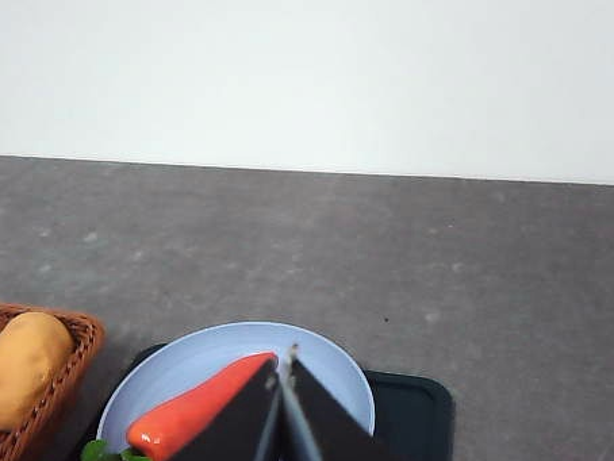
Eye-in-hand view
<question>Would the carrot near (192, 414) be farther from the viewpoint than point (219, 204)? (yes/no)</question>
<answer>no</answer>
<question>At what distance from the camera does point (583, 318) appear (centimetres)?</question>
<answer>53.9 centimetres</answer>
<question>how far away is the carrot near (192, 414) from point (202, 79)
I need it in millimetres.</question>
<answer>492 millimetres</answer>
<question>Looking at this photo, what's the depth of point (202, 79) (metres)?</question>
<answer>0.788 metres</answer>
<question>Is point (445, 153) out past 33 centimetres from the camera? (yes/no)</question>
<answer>yes</answer>
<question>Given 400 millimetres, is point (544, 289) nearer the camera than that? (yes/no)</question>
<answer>no</answer>
